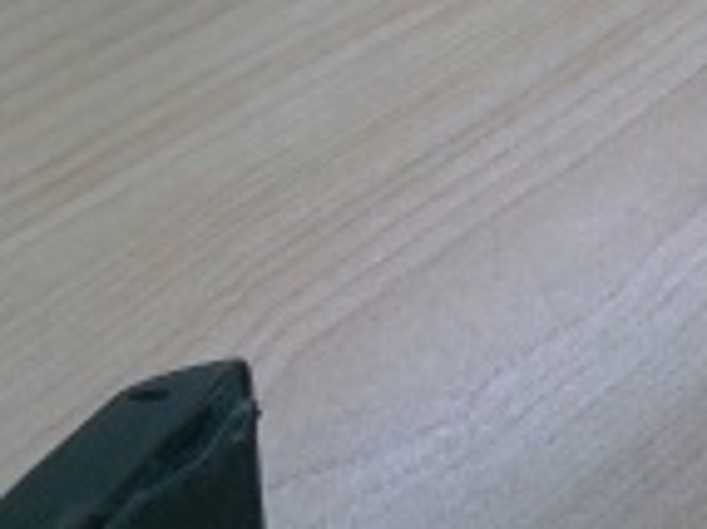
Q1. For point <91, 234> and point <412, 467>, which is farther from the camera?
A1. point <91, 234>

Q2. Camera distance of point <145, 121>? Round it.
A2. 7 inches

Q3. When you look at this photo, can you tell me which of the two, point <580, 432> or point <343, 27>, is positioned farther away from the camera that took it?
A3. point <343, 27>

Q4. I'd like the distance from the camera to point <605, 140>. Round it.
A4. 7 inches

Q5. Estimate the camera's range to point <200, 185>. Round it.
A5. 7 inches

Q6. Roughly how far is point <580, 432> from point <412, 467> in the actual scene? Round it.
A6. 1 inch

